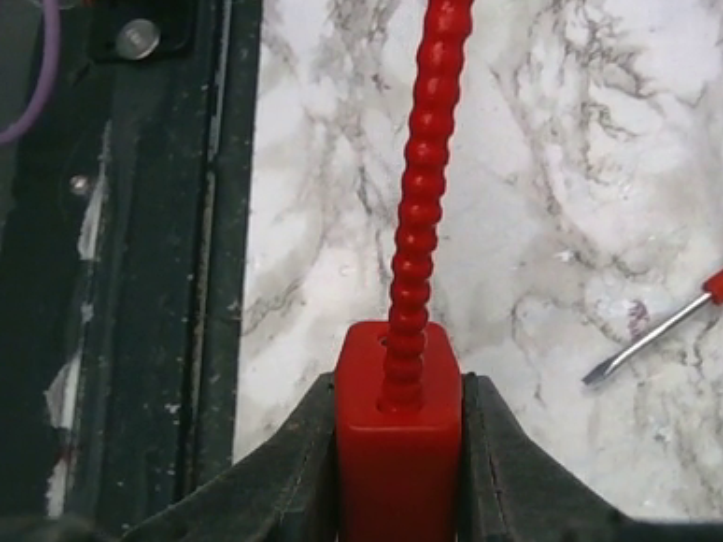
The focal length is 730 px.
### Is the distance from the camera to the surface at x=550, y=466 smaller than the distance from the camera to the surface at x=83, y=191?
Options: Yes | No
Yes

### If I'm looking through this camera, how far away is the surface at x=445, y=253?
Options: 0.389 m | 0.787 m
0.389 m

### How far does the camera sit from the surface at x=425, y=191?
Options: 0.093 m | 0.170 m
0.093 m

